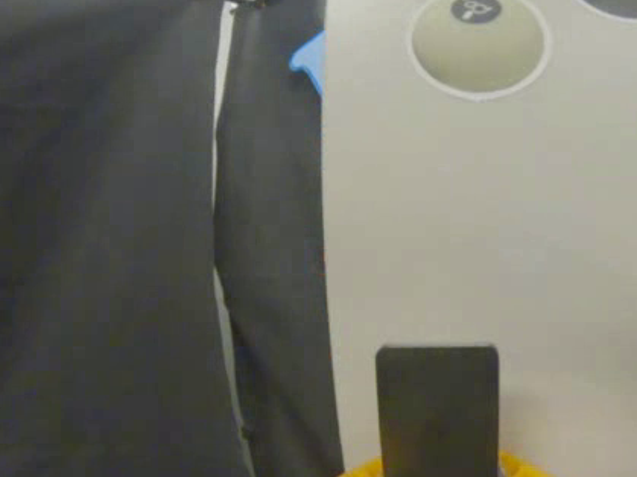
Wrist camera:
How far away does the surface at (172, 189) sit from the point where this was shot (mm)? around 1021 mm
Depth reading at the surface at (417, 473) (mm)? around 115 mm
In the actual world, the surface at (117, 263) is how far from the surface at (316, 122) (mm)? around 509 mm
